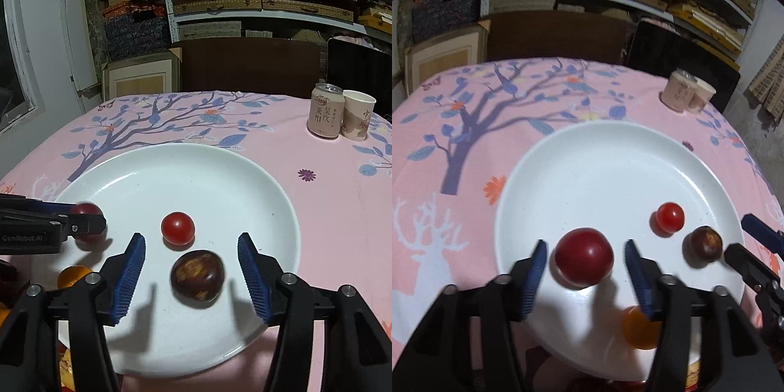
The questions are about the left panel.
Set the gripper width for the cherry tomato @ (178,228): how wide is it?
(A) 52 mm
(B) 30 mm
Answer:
(B) 30 mm
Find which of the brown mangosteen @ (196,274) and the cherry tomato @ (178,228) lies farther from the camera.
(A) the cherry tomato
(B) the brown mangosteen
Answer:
(A) the cherry tomato
